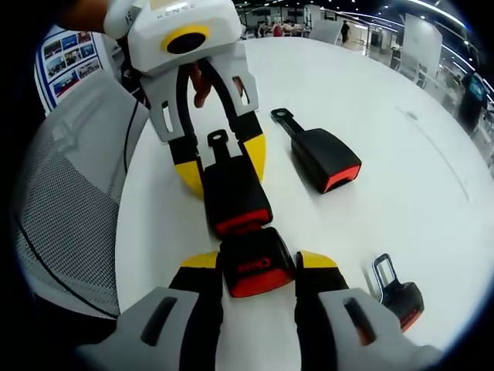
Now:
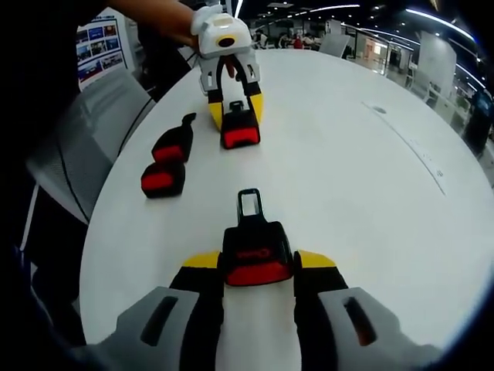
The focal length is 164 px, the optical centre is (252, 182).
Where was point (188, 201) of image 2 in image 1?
hidden
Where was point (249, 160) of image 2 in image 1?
[353, 204]
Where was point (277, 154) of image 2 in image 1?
[374, 191]
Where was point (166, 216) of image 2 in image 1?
[280, 310]
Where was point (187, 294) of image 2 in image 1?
on the gripper
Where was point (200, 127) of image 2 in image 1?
hidden
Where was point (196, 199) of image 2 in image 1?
hidden
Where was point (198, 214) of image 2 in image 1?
hidden
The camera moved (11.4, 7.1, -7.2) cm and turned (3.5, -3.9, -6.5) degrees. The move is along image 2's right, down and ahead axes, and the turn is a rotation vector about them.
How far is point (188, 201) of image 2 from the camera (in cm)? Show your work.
Same point in image 1: hidden, so can't triangulate
Depth by eye ≈ 17.4 cm
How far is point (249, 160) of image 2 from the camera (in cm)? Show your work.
Same point in image 1: (353, 204)
Lens distortion: too large to triangulate
Depth by eye ≈ 20.7 cm
